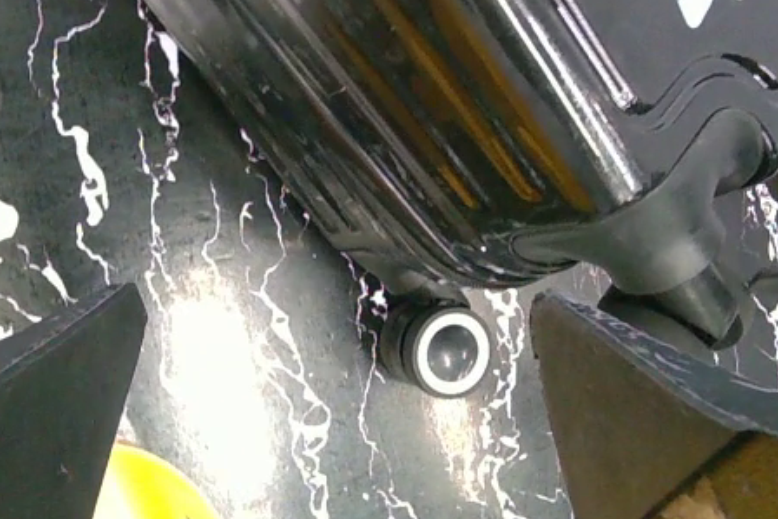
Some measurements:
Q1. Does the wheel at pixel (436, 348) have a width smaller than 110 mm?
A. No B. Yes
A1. B. Yes

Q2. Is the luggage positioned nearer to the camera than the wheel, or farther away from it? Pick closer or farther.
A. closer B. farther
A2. A. closer

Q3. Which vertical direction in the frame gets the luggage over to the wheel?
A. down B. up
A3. A. down

